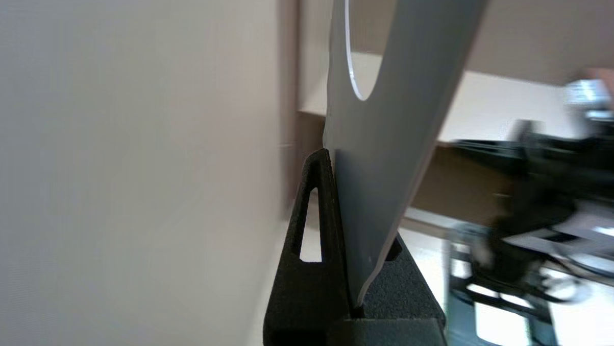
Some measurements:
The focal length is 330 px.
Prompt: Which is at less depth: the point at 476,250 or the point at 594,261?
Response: point at 594,261

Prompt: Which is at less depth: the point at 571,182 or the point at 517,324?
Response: point at 571,182

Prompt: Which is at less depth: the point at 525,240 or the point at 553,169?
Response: point at 553,169

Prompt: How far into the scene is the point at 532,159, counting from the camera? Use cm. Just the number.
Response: 38.3

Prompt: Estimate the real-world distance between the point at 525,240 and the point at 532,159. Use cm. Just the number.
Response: 11.5

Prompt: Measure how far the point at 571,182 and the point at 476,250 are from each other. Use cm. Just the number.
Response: 19.0

